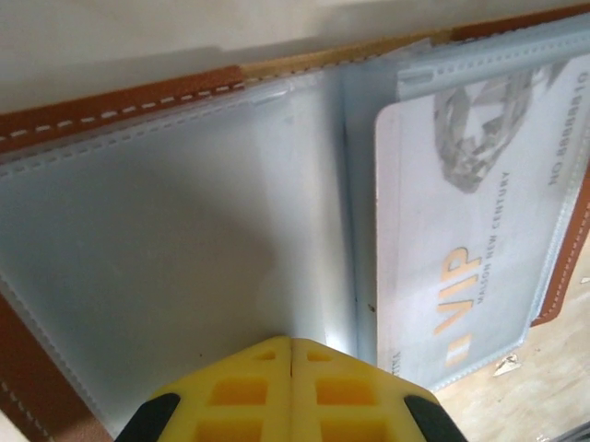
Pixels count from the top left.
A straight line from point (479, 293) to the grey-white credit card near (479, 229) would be 22mm long.
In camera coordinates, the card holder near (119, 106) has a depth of 58mm.
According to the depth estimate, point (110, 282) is 70mm from the camera.
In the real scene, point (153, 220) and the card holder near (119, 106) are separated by 21mm, point to point.
